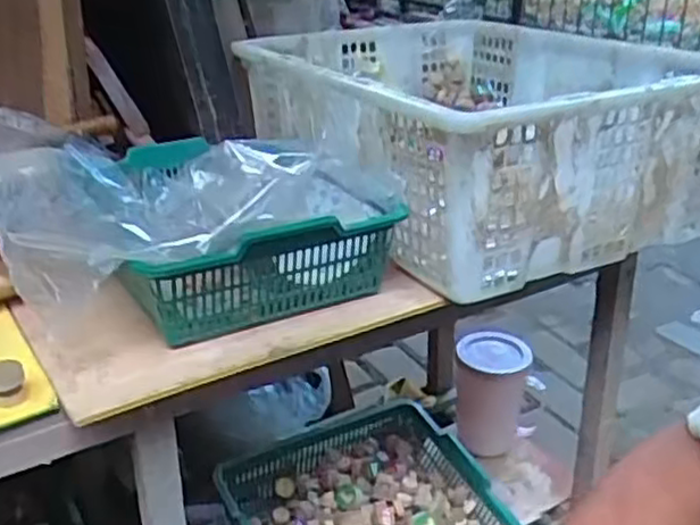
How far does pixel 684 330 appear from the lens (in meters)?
1.814

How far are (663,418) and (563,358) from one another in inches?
9.71

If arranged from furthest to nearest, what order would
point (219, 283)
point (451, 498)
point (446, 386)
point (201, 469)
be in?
point (446, 386)
point (201, 469)
point (451, 498)
point (219, 283)

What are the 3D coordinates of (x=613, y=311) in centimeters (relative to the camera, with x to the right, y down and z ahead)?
(29.1, 5.5, 87.1)

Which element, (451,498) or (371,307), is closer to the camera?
(371,307)

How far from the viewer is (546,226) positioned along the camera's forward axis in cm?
66.3

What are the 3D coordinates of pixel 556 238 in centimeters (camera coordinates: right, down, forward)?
(17.7, -2.1, 67.6)

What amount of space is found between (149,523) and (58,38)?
19.88 inches

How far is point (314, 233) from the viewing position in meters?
0.595

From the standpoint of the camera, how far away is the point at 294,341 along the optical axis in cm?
59.9

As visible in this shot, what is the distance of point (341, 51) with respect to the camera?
0.978 m

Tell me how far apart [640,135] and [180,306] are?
0.411 meters

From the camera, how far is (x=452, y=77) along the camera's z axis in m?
1.095

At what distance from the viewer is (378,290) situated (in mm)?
678

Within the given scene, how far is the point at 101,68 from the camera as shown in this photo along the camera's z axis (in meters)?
0.848

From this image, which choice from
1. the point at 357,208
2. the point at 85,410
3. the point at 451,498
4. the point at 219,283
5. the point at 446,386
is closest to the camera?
the point at 85,410

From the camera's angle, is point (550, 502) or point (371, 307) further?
point (550, 502)

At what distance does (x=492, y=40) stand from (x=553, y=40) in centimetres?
9.7

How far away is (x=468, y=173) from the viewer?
1.975 ft

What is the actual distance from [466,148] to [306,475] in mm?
504

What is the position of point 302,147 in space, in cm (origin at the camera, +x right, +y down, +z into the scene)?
(-4.5, -10.9, 74.0)

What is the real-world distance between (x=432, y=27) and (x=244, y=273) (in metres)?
0.622

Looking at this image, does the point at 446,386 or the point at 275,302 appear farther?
the point at 446,386
